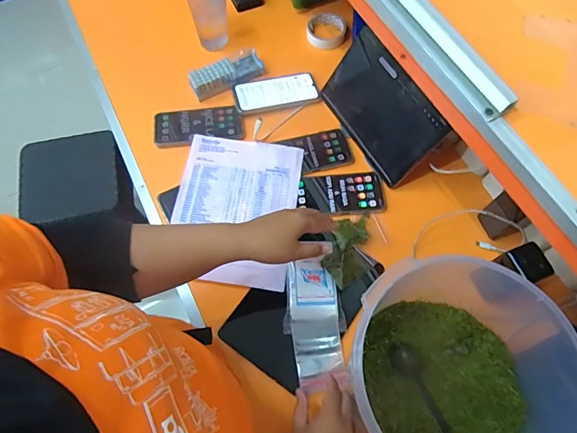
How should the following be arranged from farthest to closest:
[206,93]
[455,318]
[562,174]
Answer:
[206,93] → [455,318] → [562,174]

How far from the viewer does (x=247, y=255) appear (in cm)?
50.3

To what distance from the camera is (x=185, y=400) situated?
303 mm

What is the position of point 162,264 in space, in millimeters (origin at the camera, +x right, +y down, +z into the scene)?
(-146, 56, 466)

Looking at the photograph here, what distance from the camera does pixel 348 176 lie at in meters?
0.745

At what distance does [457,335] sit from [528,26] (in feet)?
1.338

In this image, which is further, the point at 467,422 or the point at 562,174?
the point at 467,422

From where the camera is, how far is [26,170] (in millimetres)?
1216

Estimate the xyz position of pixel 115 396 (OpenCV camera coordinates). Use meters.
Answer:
(-0.110, 0.114, 0.255)

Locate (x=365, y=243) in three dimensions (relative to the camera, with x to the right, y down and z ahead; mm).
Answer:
(135, 48, 700)

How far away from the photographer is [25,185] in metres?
1.211

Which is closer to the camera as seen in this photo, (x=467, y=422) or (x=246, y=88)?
(x=467, y=422)

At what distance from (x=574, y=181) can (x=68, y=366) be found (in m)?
0.507

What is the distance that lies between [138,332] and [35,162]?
1156 mm

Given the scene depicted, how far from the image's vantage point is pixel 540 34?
0.486 m

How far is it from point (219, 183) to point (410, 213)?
0.353 m

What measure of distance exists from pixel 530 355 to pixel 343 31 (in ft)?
2.360

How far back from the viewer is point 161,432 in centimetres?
26.7

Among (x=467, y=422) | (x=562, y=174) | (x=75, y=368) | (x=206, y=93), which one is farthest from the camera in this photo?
(x=206, y=93)

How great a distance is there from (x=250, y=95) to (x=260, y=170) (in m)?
0.174

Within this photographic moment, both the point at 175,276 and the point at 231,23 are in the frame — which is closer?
the point at 175,276

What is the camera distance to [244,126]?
30.93 inches

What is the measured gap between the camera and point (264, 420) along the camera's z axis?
0.596 metres
